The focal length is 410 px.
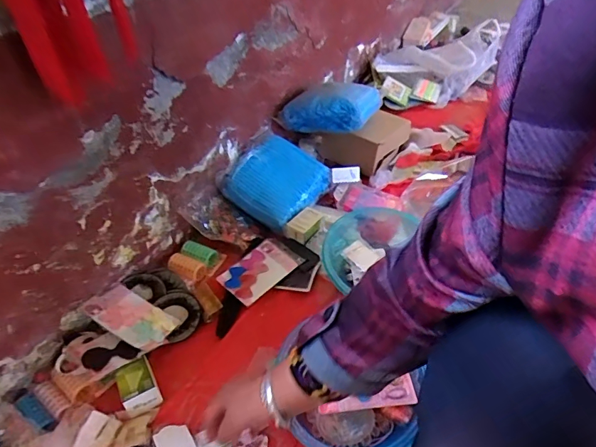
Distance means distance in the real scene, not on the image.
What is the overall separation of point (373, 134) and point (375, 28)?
2.151 feet

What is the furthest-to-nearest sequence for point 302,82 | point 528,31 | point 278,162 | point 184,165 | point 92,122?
point 302,82
point 278,162
point 184,165
point 92,122
point 528,31

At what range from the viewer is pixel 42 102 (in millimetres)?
553

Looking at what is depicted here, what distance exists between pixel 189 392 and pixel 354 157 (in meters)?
0.682

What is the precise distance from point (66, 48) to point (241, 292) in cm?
49.0

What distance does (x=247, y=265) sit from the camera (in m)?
0.852

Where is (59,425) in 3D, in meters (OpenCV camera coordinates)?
(-0.362, 0.306, 0.625)

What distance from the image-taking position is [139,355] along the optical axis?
674 mm

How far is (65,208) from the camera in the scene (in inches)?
25.63

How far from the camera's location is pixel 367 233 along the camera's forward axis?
2.997 ft

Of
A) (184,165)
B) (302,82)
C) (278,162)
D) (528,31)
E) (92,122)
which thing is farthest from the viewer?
(302,82)

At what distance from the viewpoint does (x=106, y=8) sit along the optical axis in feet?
2.074

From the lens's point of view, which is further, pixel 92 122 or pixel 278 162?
pixel 278 162

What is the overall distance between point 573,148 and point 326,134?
3.098 feet

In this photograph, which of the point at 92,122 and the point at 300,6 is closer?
the point at 92,122

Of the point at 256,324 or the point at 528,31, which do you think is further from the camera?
the point at 256,324

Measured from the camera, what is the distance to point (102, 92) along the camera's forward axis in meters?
0.622

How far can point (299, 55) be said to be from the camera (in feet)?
3.593

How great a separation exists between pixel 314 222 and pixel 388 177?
0.277 m

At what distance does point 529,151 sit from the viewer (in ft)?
0.542

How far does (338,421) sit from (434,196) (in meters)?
0.617

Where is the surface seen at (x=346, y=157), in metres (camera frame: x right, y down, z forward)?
(0.126, -0.171, 1.070)

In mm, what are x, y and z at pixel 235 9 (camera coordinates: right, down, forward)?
(-129, -439, 847)
